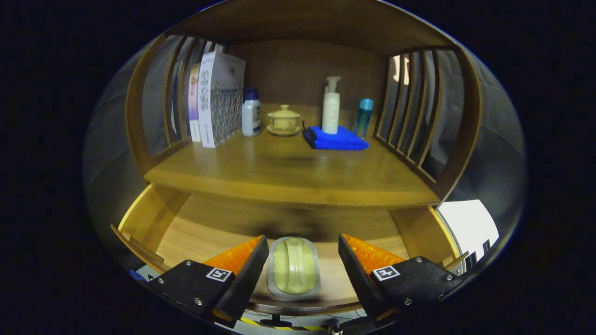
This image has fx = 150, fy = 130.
Operator: Say which is nearer to the lens: the blue cloth at (337, 138) or the drawer at (186, 232).
Robot: drawer
Operator: Say the depth of the countertop at (288, 172). Report lengths in inches. Just the number.
Robot: 8.9
Operator: please estimate depth for the spot at pixel (319, 207)
Report lengths in inches. Just the number.
Robot: 6.8
Operator: At what distance from the camera does the spot at pixel (247, 110) appear in inches? Just the number.
Robot: 11.9
Operator: What's the distance to the spot at pixel (375, 156) from the camera position in inches? Just the number.
Robot: 12.6
